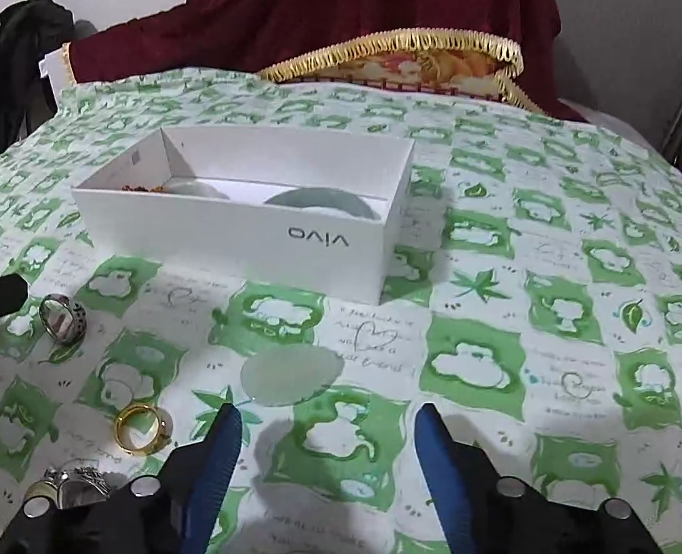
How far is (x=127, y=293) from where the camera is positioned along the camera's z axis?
0.583 ft

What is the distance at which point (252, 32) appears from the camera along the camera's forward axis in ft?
1.39

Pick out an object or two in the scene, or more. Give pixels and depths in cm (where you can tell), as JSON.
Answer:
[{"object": "gold ring", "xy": [141, 428]}, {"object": "silver ring", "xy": [63, 317]}, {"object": "pale jade disc", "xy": [290, 374], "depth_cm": 14.5}]

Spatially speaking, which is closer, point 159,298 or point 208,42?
point 159,298

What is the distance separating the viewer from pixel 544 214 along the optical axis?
0.765 ft

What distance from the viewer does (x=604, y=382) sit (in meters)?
0.14

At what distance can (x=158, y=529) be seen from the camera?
59 millimetres

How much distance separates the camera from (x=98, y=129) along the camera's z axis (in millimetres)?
395

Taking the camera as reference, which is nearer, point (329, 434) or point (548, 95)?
point (329, 434)

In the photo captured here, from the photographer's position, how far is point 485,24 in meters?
0.36

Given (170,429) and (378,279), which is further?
(378,279)

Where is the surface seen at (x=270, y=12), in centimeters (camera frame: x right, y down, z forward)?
(-8.5, -34.4, 40.5)

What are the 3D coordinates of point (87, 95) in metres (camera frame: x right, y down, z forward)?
(-0.414, -0.318, 0.487)

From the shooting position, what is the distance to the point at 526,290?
0.18 m

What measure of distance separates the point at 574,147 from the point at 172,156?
386 millimetres

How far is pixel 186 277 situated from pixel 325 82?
1.214 feet

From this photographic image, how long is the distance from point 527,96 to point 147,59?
0.52 metres

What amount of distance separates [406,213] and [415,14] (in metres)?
0.31
